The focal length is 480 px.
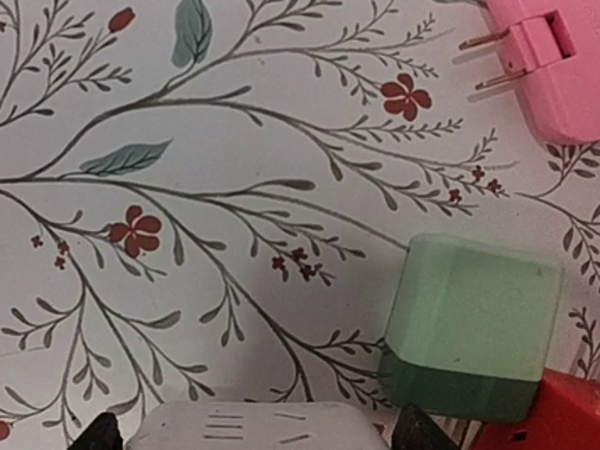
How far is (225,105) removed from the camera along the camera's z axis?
13.3cm

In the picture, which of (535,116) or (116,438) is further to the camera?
(535,116)

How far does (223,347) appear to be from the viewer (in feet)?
0.442

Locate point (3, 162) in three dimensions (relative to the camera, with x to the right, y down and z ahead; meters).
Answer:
(-0.095, -0.019, 0.132)

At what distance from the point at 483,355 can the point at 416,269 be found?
0.028 meters

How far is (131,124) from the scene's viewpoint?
0.132 metres

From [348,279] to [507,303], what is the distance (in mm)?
45

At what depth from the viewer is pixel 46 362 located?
0.439 feet

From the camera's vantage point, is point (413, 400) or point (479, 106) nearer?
point (413, 400)

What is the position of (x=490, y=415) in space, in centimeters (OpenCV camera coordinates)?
(5.0, 5.0, 11.1)

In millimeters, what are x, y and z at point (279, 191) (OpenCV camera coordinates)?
(-6, -9, 134)

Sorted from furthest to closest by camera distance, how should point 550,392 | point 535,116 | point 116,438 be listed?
point 535,116, point 550,392, point 116,438

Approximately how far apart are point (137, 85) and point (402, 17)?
83 millimetres

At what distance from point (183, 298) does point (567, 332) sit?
0.398ft

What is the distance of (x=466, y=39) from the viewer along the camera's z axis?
13.3 cm

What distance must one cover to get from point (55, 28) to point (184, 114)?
56mm

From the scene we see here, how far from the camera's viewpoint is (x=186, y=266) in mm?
134

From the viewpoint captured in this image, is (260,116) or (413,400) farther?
(260,116)

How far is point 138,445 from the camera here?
3.10 inches

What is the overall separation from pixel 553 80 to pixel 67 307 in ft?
0.524

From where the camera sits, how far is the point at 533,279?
11.0 cm

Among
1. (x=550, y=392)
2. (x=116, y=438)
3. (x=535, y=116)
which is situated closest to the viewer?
(x=116, y=438)

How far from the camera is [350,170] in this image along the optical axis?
0.439 feet
